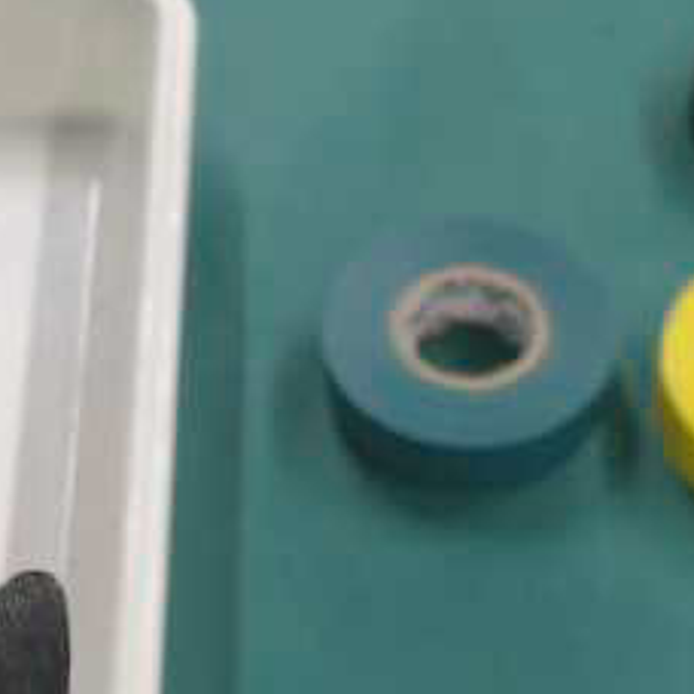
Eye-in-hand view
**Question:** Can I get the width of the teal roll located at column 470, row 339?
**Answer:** It measures about 6.9cm.

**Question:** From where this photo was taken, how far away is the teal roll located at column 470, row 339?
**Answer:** It's roughly 48.4cm from the lens.

